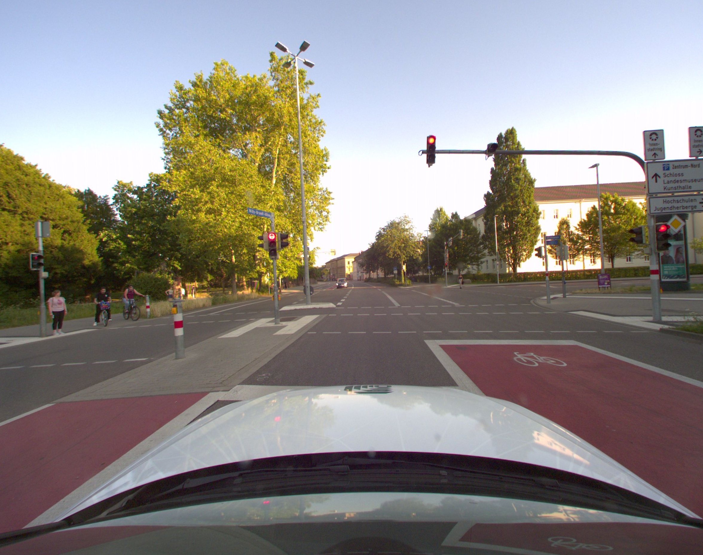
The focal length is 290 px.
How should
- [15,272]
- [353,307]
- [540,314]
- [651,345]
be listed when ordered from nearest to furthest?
1. [651,345]
2. [540,314]
3. [353,307]
4. [15,272]

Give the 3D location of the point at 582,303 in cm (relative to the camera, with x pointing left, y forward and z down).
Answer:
(-1099, 1326, 124)

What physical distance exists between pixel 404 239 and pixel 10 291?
4082cm

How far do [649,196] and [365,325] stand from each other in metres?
9.28

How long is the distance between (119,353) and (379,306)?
36.4ft

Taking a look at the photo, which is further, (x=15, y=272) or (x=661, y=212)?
(x=15, y=272)

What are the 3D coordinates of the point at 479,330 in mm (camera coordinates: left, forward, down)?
(-3563, 7875, 1456)

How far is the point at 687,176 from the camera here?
8316mm

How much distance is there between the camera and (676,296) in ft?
45.4

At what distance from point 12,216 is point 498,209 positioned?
51998 millimetres

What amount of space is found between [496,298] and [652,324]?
9929mm

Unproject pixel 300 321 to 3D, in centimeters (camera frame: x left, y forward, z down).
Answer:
(179, 1042, 156)

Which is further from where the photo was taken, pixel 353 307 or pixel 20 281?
pixel 20 281

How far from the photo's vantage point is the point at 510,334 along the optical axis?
24.0 ft

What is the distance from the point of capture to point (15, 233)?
2576cm

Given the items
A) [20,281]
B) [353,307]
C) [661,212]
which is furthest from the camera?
[20,281]

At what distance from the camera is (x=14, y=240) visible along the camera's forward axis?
25.6 metres

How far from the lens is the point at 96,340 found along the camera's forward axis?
985 cm

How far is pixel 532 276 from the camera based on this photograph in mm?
36073

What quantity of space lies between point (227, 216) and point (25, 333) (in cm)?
1512

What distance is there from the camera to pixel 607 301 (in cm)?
1358

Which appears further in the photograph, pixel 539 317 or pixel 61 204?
pixel 61 204

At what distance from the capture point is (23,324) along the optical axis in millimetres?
15282
